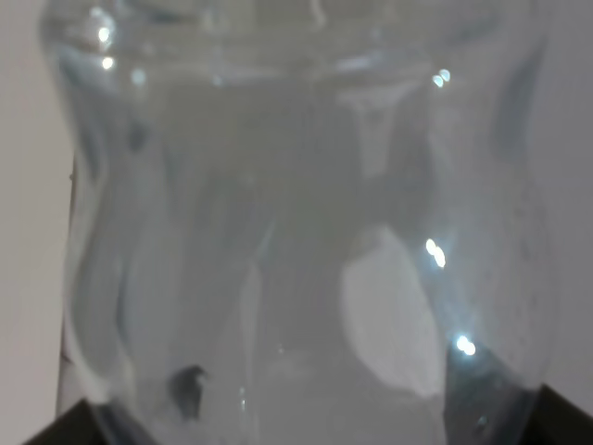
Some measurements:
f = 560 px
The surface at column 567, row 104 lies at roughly 253 mm from the camera.
